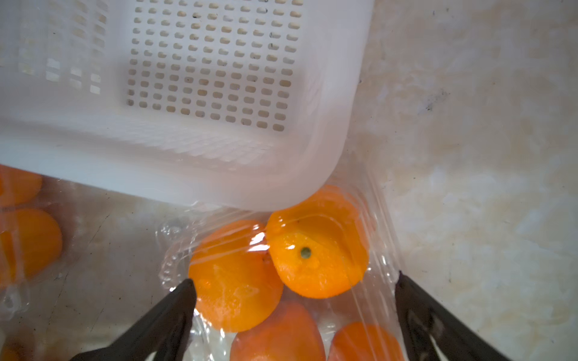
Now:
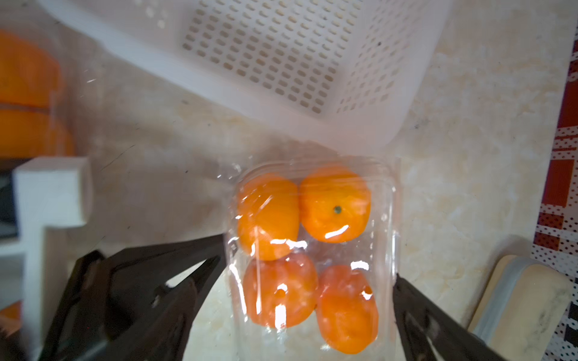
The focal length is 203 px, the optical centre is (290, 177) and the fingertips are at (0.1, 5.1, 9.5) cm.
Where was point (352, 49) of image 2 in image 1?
[308, 36]
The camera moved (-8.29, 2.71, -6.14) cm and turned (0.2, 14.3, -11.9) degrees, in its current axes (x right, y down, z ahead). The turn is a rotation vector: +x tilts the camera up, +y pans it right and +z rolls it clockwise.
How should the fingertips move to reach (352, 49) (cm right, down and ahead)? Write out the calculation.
In image 1: (308, 36)
Lens distortion: small
With the camera's turn undone = (308, 36) rotated by (-0.2, -14.3, 11.9) degrees = (286, 40)
Disparity in x = 286 - 352 = -66 px
Pixels from centre = 286 - 290 = -4 px
Depth = (focal length * move right - pixels from centre * move ahead) / disparity = (203 * (-8.29) - (-4) * (-6.14)) / (-66) = (-1682.87 - 24.56) / (-66) = -1707.43 / (-66) = 25.9 cm
Right of the camera: about 7.9 cm
Down from the camera: about -15.3 cm
Offset = (right, down, depth) - fingertips = (7.9, -15.3, 25.9) - (0.1, 5.1, 9.5) = (7.8, -20.4, 16.4) cm
Between the fingers? no
